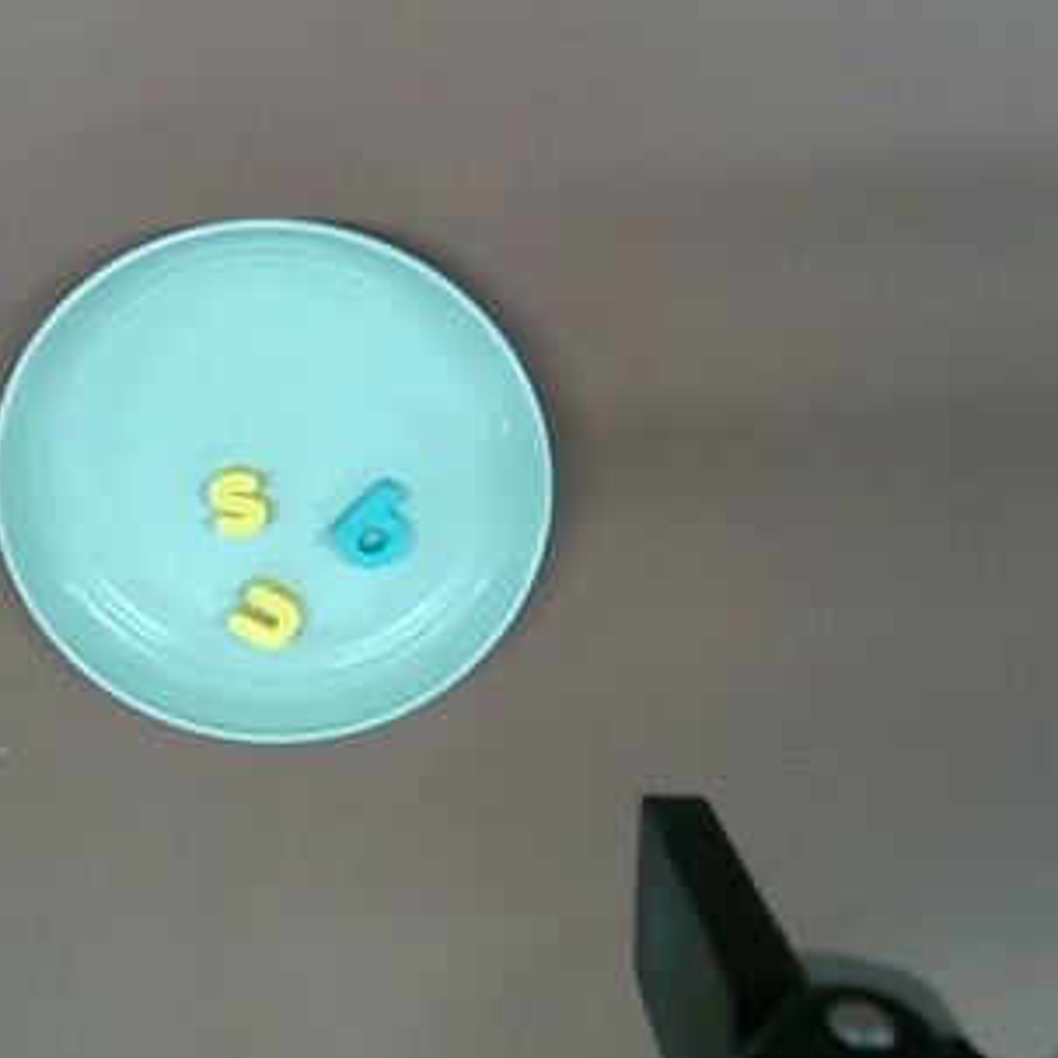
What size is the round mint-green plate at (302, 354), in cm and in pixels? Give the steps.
Real size ≈ 19.7 cm
Opposite edges: (78, 288), (463, 673)
Apparent size = √((463 - 78)² + (673 - 288)²) = 544 px
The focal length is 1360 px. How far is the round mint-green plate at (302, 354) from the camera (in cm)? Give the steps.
Distance from the camera = focal length × real size / apparent size = 1360 × 19.7 / 544 = 49.2 cm
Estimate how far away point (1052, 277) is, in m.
0.47
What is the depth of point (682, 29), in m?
0.45
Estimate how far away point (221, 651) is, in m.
0.51
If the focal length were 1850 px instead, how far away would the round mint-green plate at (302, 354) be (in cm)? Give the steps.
Distance from the camera = focal length × real size / apparent size = 1850 × 19.7 / 544 = 67.0 cm
